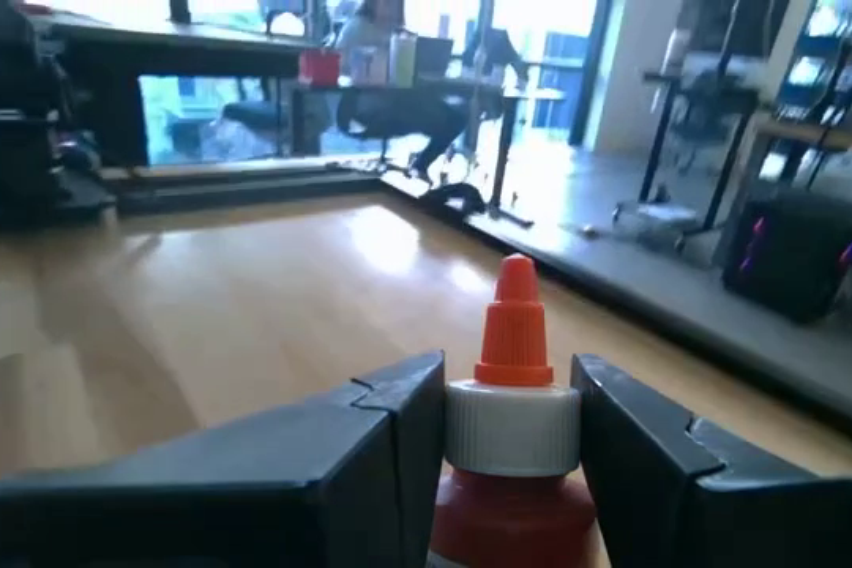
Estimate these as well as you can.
side-to-side offset of the white collar located at (507, 426) from fingertips
Measure in cm. Answer: Maybe 0.3 centimeters left.
What is the Euclidean distance from the gripper fingertips to the cap located at (515, 328), in cm? Answer: 1.5 centimeters from the fingertips.
